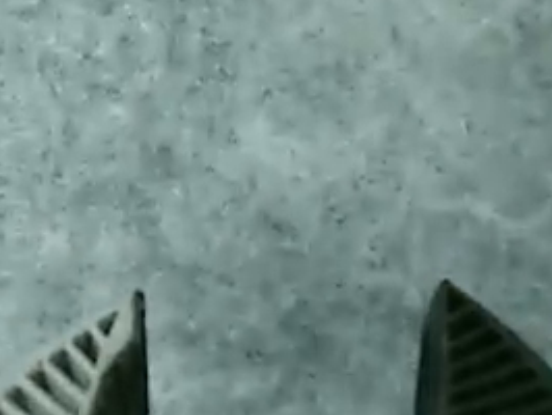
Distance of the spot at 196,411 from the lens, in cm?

15.7 centimetres

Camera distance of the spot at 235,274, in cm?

15.7 centimetres

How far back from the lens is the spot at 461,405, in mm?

104 millimetres

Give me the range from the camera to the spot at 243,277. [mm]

157 millimetres

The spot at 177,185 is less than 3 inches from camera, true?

No

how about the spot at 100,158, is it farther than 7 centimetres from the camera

Yes

